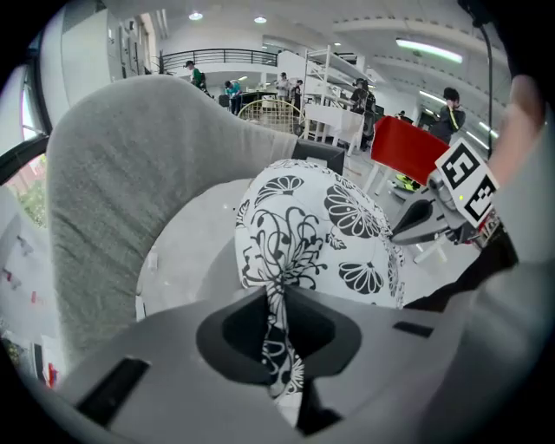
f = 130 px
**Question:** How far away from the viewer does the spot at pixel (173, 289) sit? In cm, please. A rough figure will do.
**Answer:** Around 58 cm

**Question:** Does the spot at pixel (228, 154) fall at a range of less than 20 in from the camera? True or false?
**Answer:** True

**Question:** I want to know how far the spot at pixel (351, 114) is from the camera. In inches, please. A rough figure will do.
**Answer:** Around 58 in

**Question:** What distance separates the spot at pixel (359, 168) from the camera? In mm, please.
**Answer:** Around 1185 mm

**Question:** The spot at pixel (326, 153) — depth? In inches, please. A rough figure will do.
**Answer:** Around 10 in

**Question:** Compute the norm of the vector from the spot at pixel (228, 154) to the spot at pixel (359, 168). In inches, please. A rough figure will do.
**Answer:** Around 55 in

